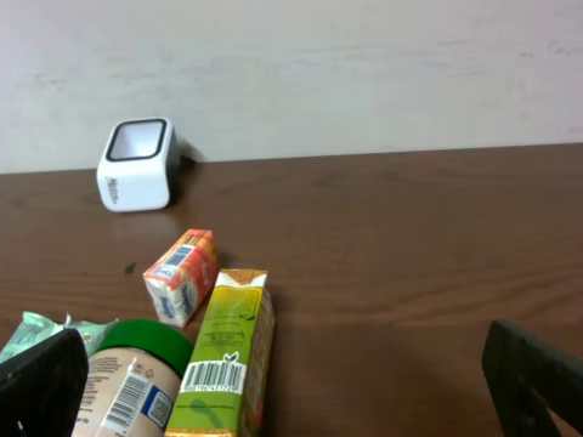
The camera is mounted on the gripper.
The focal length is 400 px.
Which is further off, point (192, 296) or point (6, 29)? Point (6, 29)
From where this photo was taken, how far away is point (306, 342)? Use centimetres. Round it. 31 centimetres
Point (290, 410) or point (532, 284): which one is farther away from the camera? Point (532, 284)
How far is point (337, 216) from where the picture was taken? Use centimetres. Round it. 46 centimetres
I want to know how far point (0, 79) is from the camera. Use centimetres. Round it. 57 centimetres
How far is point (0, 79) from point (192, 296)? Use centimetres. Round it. 51 centimetres
